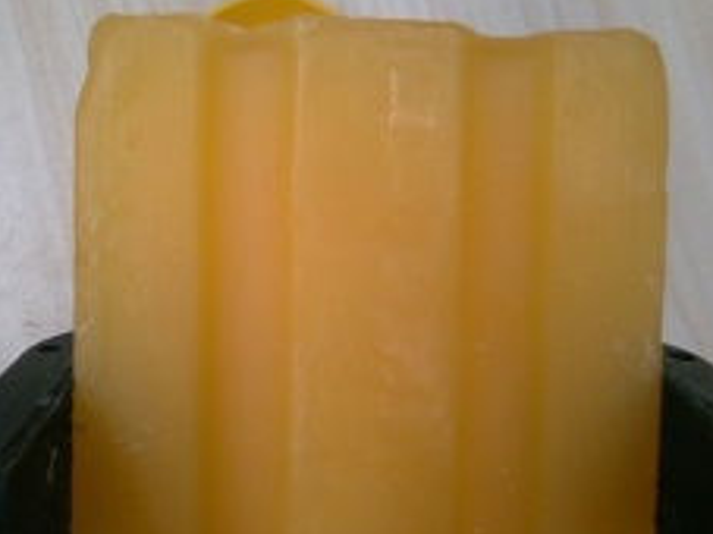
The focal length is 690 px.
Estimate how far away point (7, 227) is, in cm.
20.9
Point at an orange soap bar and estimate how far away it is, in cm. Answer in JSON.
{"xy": [372, 186], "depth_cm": 7.5}
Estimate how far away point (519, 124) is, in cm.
7.6
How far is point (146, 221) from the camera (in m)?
0.075
